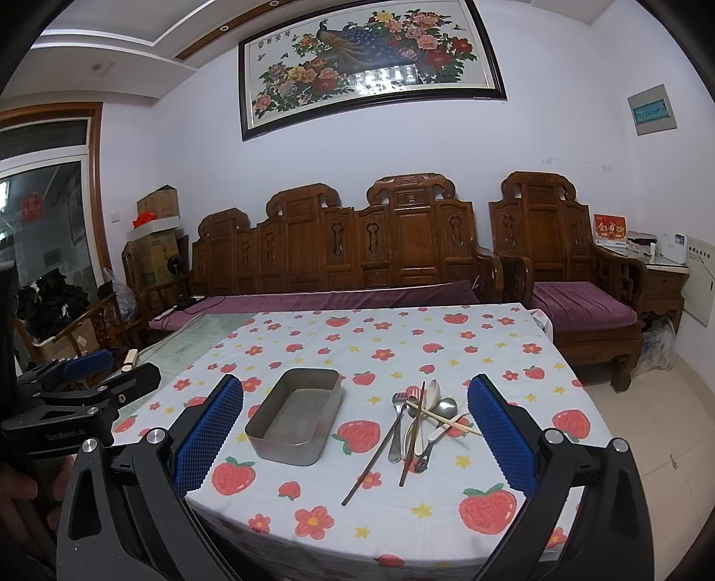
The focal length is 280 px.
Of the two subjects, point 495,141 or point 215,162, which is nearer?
point 495,141

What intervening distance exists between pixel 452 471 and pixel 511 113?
182.1cm

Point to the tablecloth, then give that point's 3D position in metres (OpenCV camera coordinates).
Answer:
[447,344], at (0.236, 0.112, 0.680)

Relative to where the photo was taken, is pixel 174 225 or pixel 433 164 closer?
pixel 433 164

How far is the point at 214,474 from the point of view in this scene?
1.144ft

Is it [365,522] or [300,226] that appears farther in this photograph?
[300,226]

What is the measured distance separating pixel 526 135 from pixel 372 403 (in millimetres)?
1715

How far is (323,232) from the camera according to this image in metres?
1.673

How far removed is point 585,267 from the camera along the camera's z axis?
3.993ft

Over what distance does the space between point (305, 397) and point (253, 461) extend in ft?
0.616

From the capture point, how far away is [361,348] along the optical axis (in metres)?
0.725

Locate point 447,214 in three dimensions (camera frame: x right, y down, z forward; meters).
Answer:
(0.522, -0.498, 1.459)

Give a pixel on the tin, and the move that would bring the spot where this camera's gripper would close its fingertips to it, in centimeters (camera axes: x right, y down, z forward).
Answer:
[295,416], offset (-11.8, 18.5, 36.1)

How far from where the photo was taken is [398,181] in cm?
150.3

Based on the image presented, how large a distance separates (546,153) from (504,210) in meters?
0.512

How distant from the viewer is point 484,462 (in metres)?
0.328

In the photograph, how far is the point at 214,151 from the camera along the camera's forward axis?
1739 millimetres

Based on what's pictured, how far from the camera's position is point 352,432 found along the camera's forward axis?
440 mm

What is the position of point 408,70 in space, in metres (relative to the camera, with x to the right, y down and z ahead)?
(0.324, -1.437, 1.239)
